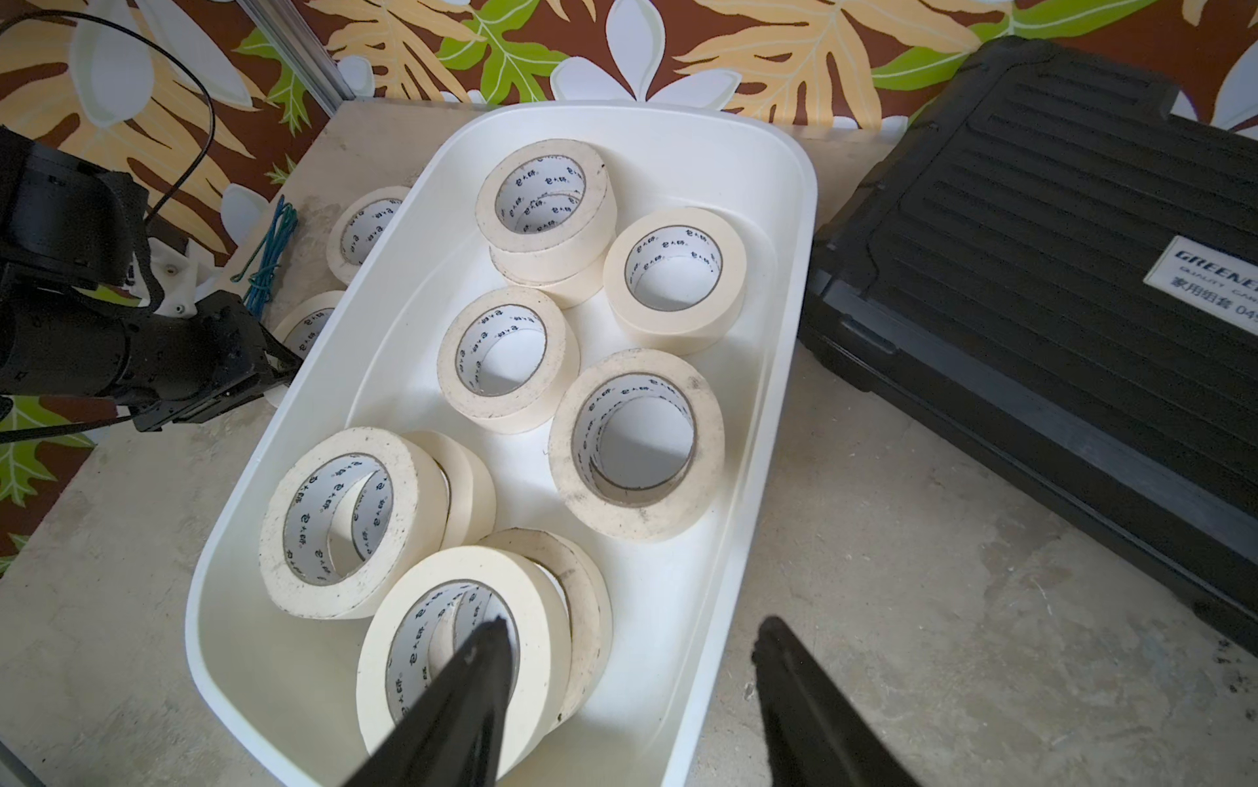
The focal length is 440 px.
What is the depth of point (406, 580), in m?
0.270
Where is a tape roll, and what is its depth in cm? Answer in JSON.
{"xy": [675, 269], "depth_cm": 40.5}
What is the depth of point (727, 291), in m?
0.343
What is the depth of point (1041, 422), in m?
0.239
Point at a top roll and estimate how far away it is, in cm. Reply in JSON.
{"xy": [548, 198], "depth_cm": 41.9}
